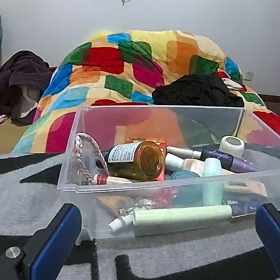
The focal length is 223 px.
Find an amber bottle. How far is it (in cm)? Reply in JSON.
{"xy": [138, 160], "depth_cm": 21.8}
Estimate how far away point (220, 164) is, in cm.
29.0
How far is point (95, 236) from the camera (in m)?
0.192
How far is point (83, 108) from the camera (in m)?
0.276
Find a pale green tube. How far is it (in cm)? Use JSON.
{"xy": [180, 215], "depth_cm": 20.0}
